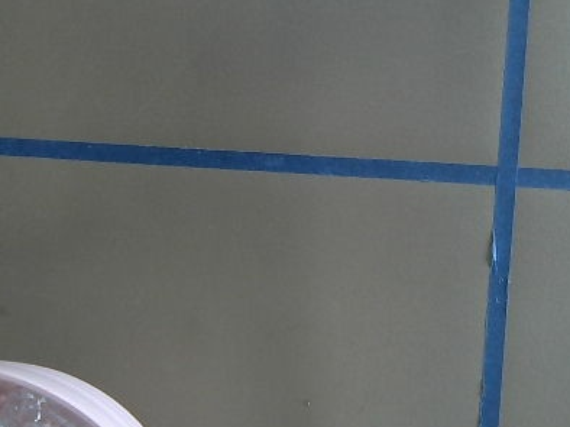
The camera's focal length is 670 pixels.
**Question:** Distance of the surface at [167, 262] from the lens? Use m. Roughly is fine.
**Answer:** 0.36

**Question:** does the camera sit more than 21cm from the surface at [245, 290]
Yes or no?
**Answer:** yes

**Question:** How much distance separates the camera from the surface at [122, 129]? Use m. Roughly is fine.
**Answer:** 0.36

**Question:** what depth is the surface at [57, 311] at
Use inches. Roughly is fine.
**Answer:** 14

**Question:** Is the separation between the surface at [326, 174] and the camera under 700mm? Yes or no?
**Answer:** yes

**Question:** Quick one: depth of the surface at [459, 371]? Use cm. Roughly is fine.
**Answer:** 35

